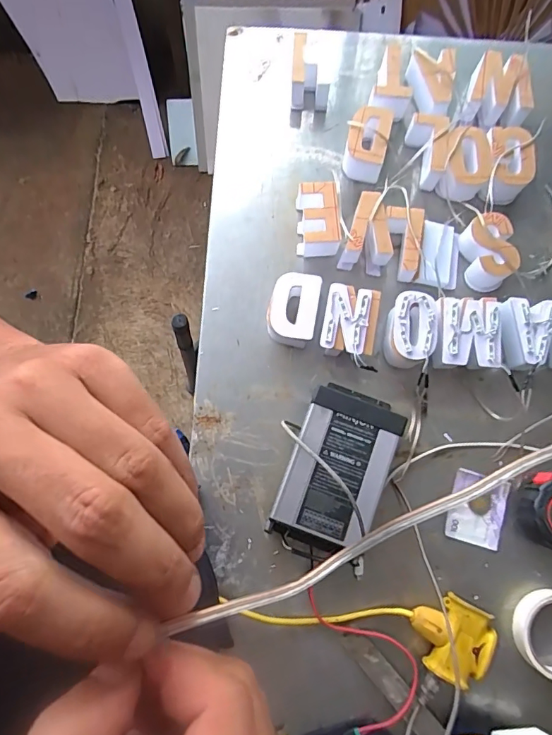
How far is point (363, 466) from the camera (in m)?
0.51
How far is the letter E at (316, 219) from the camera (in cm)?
60.0
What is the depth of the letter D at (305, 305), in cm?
57.5
